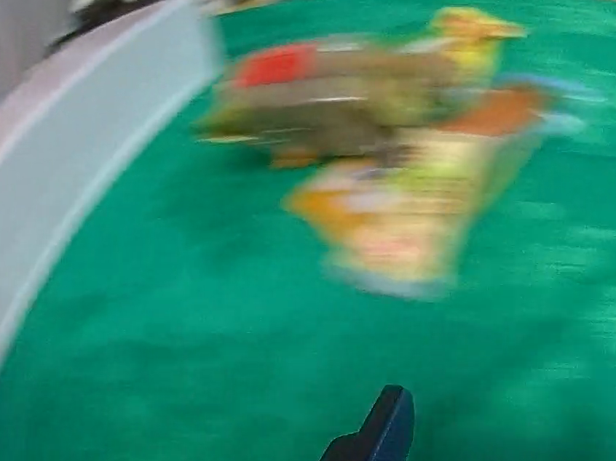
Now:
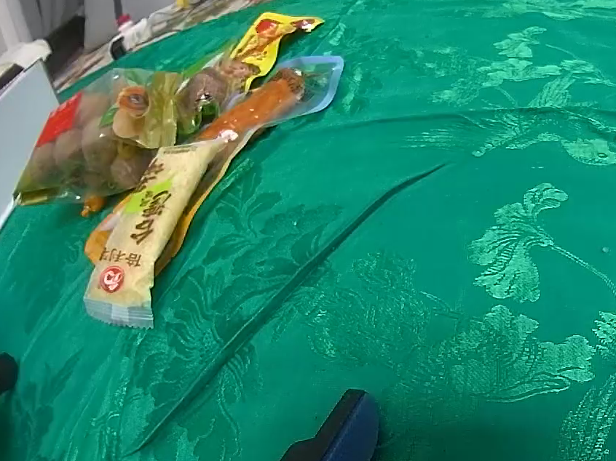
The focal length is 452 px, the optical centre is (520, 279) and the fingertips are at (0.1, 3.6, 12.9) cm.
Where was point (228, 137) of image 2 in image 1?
[482, 136]
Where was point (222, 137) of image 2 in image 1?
[473, 134]
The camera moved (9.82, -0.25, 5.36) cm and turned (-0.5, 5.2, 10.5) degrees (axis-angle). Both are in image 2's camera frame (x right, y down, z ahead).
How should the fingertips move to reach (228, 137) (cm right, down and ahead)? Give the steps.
Match in image 1: (482, 136)
Lens distortion: too large to triangulate
Estimated depth ≈ 19.2 cm
Right of the camera ≈ -15.3 cm
Down from the camera ≈ -7.4 cm
Offset = (right, down, depth) - fingertips = (-15.3, -7.4, 19.2) - (0.1, 3.6, 12.9) = (-15.4, -11.0, 6.3) cm
Would closing now pinch that exact spot? no
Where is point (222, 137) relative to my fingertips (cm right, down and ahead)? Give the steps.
Match in image 1: (473, 134)
Lens distortion: too large to triangulate
Estimated depth ≈ 18.9 cm
Right of the camera ≈ -15.5 cm
Down from the camera ≈ -7.4 cm
Offset = (right, down, depth) - fingertips = (-15.5, -7.4, 18.9) - (0.1, 3.6, 12.9) = (-15.6, -11.0, 6.0) cm
Would closing now pinch that exact spot? no
